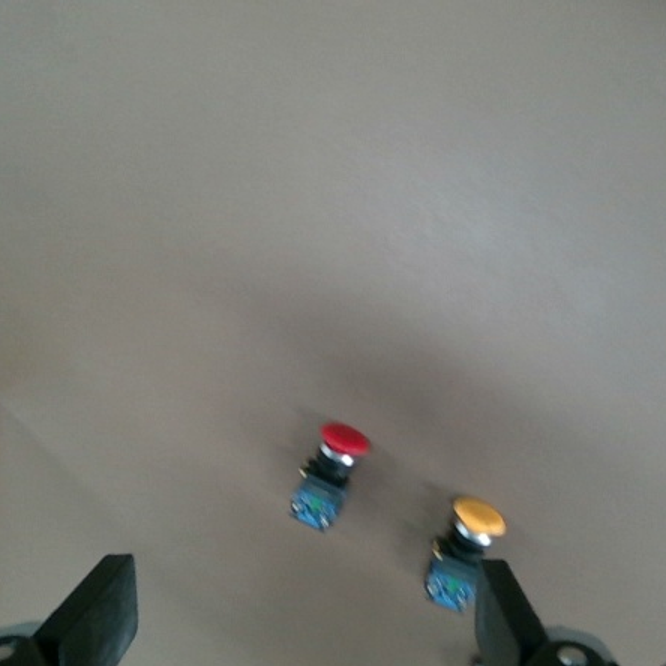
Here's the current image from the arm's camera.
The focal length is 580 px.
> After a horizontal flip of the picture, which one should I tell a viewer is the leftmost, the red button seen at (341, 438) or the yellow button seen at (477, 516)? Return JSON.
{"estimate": "the yellow button"}
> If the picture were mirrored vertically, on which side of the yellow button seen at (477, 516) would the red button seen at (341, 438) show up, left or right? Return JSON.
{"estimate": "left"}
